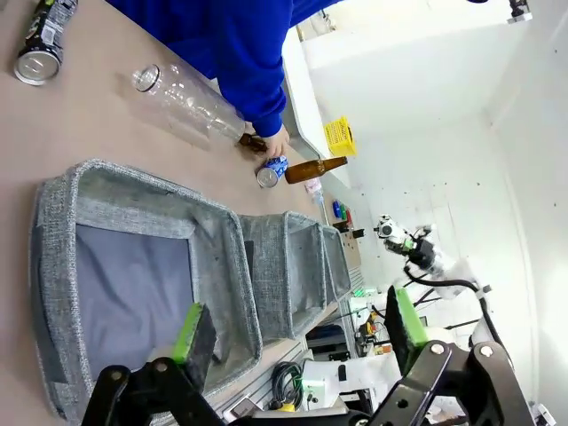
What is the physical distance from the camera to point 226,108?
0.537 meters

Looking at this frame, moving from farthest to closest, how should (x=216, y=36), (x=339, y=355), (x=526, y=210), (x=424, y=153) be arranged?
(x=424, y=153) > (x=526, y=210) > (x=339, y=355) > (x=216, y=36)

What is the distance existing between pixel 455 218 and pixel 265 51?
3.363 meters

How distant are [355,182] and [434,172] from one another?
92.8 centimetres

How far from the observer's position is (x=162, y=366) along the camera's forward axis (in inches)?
3.72

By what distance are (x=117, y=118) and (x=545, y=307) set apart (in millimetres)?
3916

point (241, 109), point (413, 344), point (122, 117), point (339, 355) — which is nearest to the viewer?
point (413, 344)

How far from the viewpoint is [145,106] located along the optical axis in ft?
1.391

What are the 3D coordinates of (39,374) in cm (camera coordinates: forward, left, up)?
(19.5, 21.2, -13.5)

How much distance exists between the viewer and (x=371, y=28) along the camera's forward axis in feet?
6.309

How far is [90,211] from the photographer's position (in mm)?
291

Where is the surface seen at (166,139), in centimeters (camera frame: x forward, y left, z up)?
(45.9, 18.0, 12.0)

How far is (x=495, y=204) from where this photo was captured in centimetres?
304.0

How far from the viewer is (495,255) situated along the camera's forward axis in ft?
9.953

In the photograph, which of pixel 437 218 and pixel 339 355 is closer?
pixel 339 355

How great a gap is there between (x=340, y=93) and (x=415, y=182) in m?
1.495

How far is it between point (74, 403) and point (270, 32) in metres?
0.556

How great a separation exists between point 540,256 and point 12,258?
12.344 ft

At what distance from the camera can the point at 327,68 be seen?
84.70 inches

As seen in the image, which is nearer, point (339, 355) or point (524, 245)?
point (339, 355)

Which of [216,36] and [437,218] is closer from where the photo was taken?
[216,36]

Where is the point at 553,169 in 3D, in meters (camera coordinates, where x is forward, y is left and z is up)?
(1.982, -2.251, 0.406)

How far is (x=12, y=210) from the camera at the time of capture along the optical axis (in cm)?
21.2
